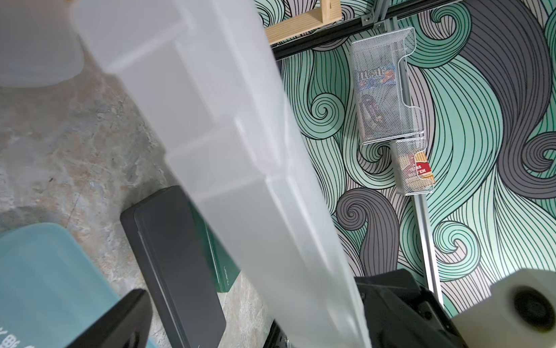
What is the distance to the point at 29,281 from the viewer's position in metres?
0.122

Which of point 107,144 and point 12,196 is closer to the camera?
point 12,196

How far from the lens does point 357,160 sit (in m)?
0.751

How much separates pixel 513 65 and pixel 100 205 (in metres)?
0.942

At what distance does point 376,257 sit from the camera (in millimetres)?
750

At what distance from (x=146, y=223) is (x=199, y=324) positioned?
130 mm

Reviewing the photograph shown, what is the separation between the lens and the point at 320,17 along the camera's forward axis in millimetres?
283

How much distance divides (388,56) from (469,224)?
49.2 cm

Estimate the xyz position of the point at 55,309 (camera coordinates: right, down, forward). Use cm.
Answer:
(-14.1, 7.9, 13.1)

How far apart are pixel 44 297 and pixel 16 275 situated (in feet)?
0.067

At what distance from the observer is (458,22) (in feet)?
2.202

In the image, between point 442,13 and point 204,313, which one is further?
point 442,13

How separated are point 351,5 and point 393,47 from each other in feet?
0.529

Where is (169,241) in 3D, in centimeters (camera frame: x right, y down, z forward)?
(-11.2, 6.5, 22.5)

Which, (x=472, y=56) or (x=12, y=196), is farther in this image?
(x=472, y=56)

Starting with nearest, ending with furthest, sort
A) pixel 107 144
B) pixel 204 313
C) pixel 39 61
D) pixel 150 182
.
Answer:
pixel 39 61 < pixel 107 144 < pixel 150 182 < pixel 204 313

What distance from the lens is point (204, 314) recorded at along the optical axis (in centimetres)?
26.3

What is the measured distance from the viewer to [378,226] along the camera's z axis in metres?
0.746

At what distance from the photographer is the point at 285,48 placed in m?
0.769

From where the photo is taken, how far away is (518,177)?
2.155 ft

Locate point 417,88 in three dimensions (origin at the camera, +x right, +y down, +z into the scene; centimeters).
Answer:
(40.4, -23.6, 70.1)

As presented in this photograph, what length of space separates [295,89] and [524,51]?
23.36 inches

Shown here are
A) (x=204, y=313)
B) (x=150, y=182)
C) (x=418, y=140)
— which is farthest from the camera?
(x=418, y=140)
